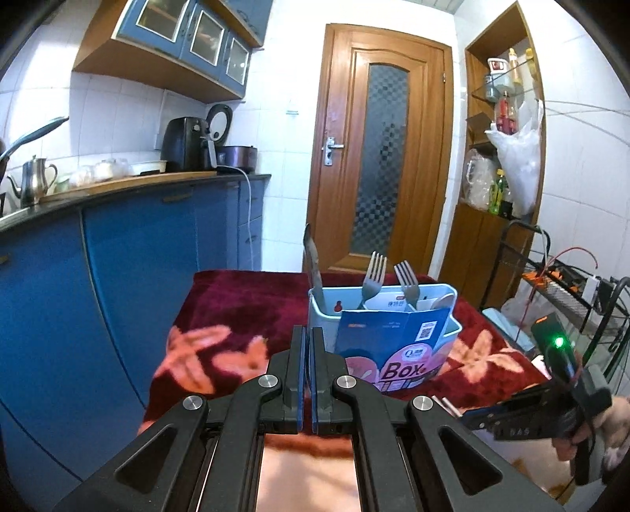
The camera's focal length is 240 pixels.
Query: Depth of the surface at (280, 460) from the viewer (millimeters)? A rough figure will do.
Result: 169 mm
Query: Range to the surface at (375, 161) (millimeters)? A rough figure will do.
Result: 1337 mm
Query: Say which is nearer to the lens: the surface at (383, 225) or the surface at (212, 129).
Result: the surface at (212, 129)
Query: How far is the surface at (323, 417) from where the picture was taken (millimeters)? A rough figure will do.
Result: 66 mm
Query: Estimate the distance between the camera and the surface at (322, 410). Answer in millimeters. A rough figure will do.
Result: 69 mm
